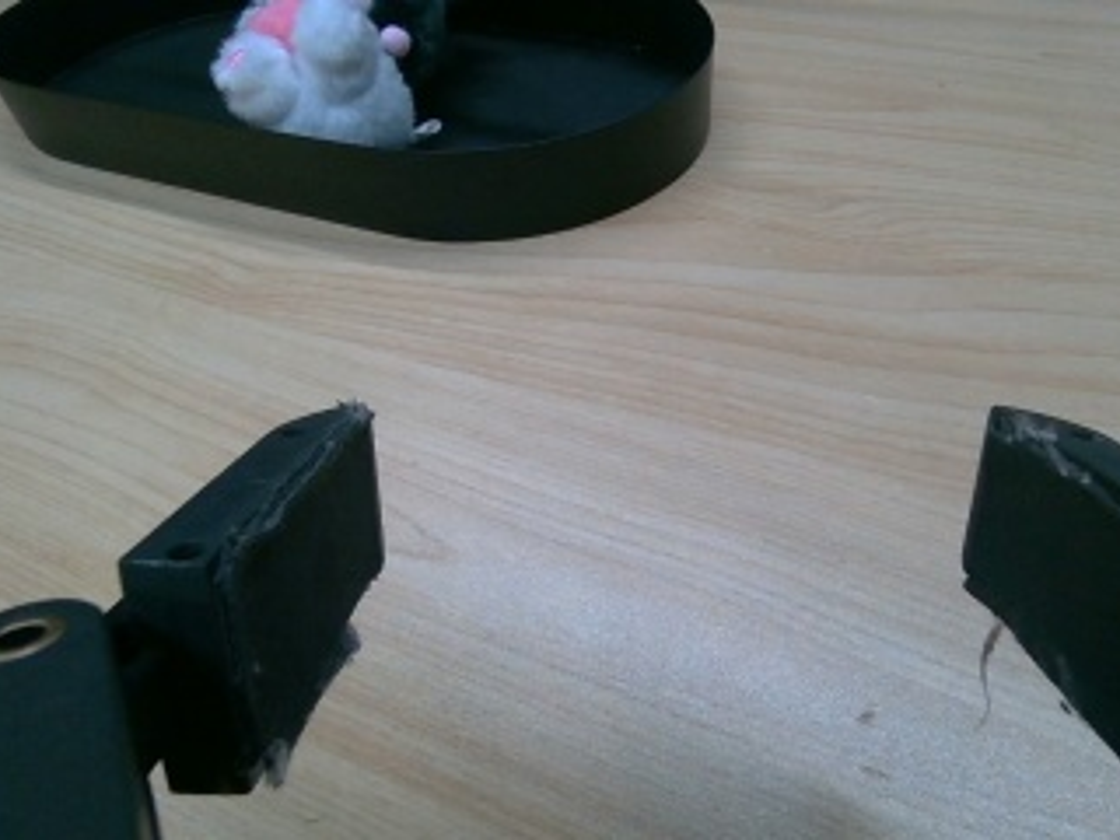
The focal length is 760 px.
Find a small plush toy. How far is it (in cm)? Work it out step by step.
Location: (306, 75)
Endpoints: (211, 73), (397, 73)
Size in the image = 397 - 211 = 186 px
Real size ≈ 5.3 cm
Distance from the camera = focal length * real size / size in the image = 760 * 5.3 / 186 = 21.7 cm
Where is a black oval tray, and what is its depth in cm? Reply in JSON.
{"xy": [568, 92], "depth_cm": 29.6}
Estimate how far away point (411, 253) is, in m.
0.230
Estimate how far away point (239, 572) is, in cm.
6.5
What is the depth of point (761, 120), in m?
0.278
